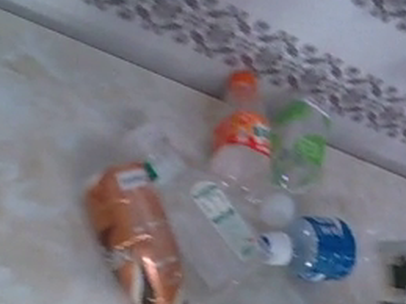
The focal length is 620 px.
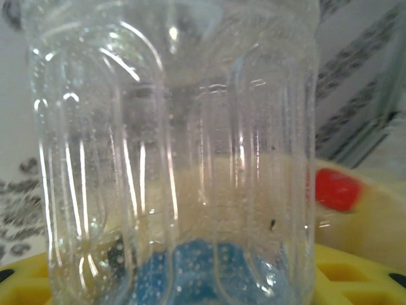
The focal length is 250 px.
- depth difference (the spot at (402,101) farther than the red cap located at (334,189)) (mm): 377
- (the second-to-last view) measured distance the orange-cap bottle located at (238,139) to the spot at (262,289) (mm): 146
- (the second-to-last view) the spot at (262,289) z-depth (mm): 583
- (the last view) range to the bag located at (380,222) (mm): 159
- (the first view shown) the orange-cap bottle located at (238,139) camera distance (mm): 593
